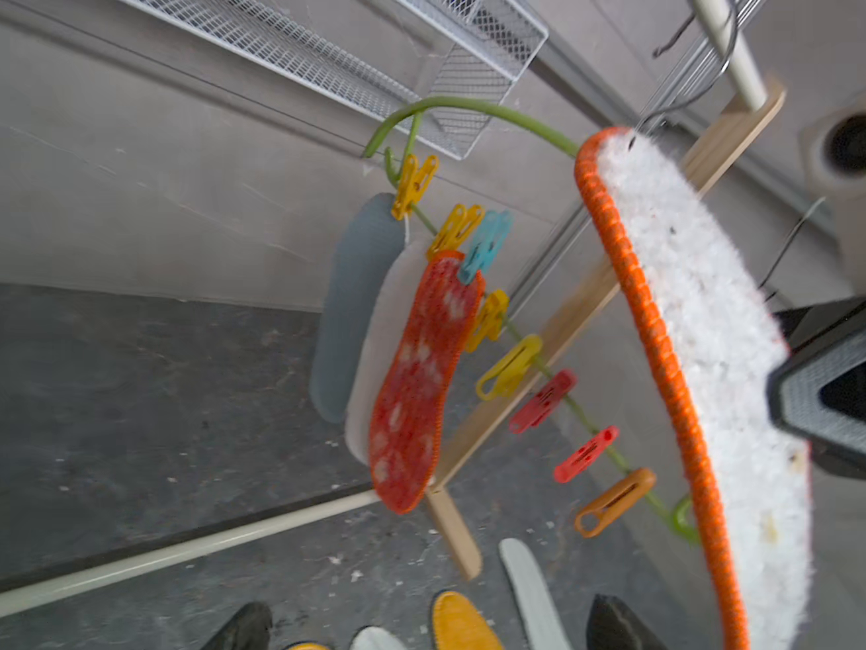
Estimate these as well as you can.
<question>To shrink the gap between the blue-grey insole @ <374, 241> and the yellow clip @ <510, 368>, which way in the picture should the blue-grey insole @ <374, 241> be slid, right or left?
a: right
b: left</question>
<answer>a</answer>
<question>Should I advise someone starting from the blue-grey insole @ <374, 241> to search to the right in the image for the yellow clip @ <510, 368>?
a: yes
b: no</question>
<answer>a</answer>
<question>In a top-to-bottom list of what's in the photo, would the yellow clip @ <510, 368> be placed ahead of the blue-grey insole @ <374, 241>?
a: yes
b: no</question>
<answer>b</answer>
